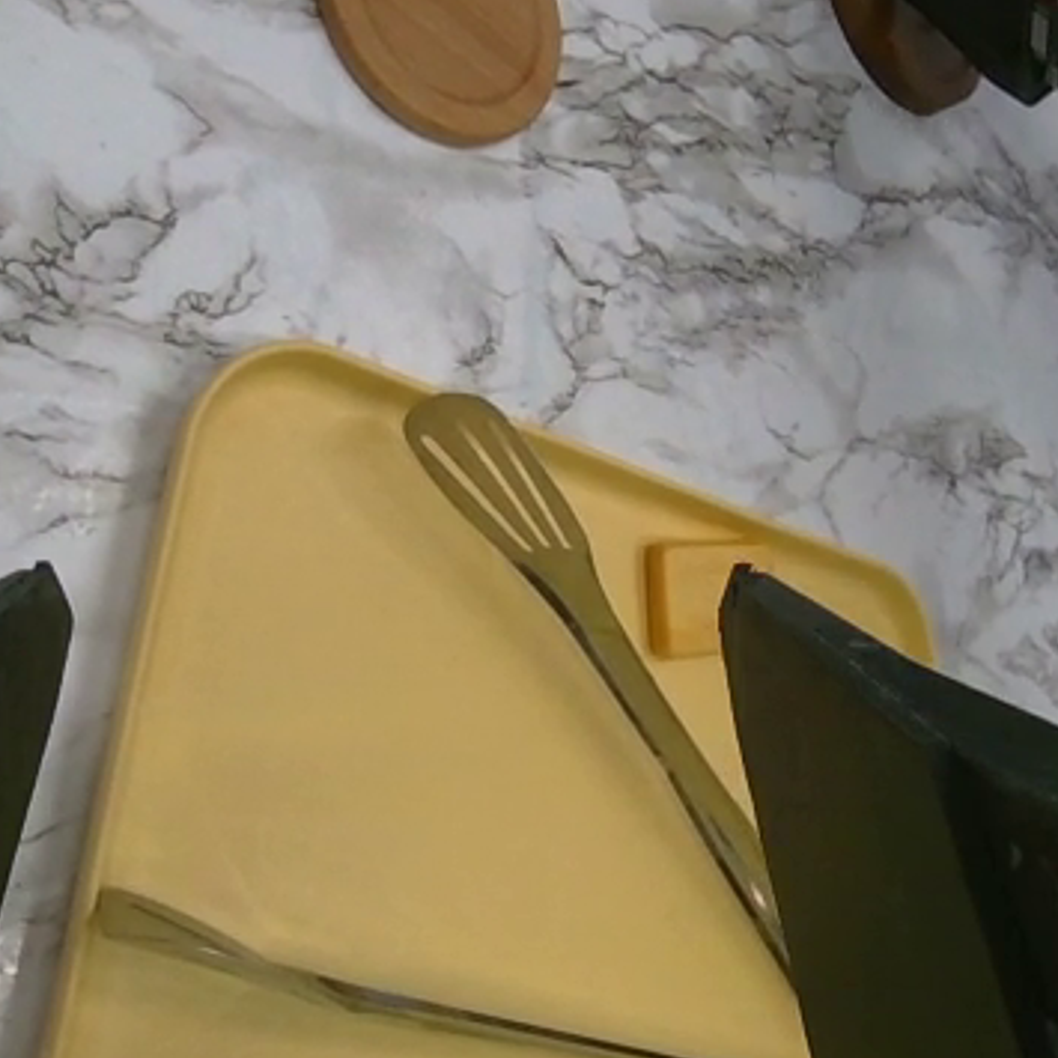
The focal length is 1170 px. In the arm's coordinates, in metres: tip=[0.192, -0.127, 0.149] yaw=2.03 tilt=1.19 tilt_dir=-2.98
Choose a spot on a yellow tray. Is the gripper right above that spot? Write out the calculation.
Yellow tray: pixel (377, 770)
Going straight down, the gripper lands at: (41, 647)
Gap right in the image ≈ 0.089 m
Gap up in the image ≈ -0.028 m
Image right, in the arm's axes = (cos(yaw), sin(yaw)) = (cos(2.03), sin(2.03)) = (-0.443, 0.896)
Image up, in the arm's axes = (-sin(yaw), cos(yaw)) = (-0.896, -0.443)
Move = gap right × image right + gap up × image up = 0.089 × (-0.443, 0.896) + (-0.028) × (-0.896, -0.443) = (-0.014, 0.092) m
Goal = tip + move = (0.192, -0.127) + (-0.014, 0.092) = (0.178, -0.035) m
Length of the move = √((-0.014)² + 0.092²) = 0.093 m
Lined up (within 0.02 m)? 0.093 ≥ 0.02, so no
